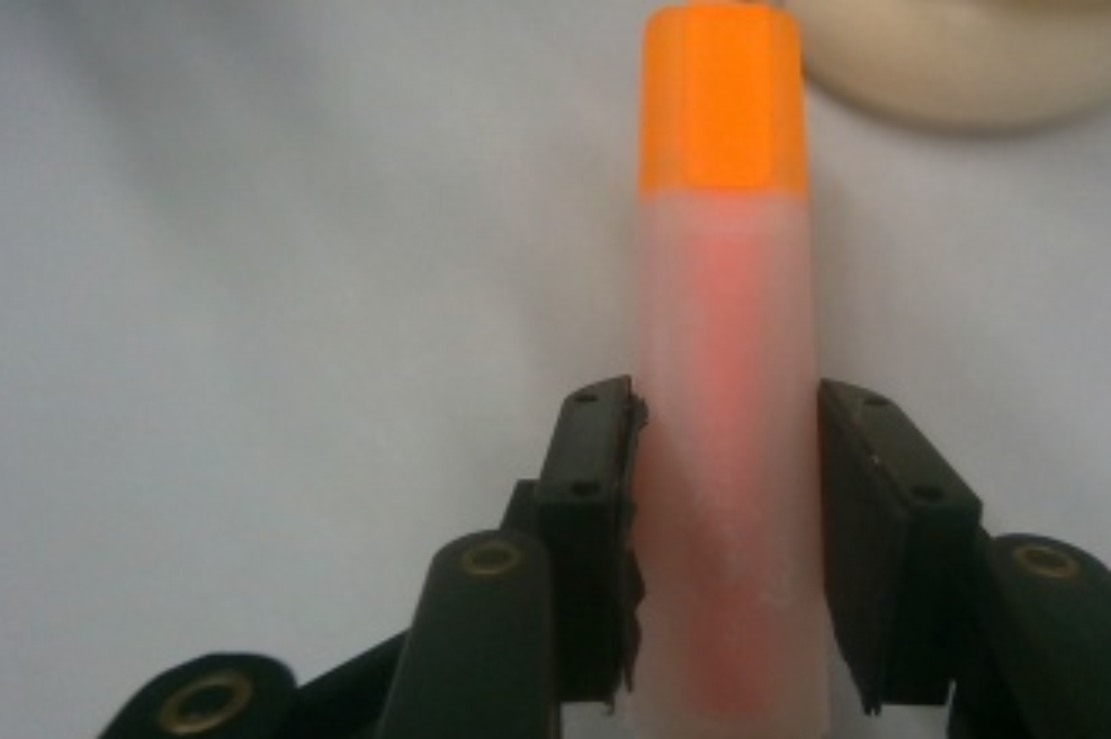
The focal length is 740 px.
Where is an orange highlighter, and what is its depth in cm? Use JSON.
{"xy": [727, 696], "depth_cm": 7.7}
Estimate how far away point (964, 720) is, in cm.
6.9
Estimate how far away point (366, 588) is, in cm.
12.1
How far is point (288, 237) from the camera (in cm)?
14.4
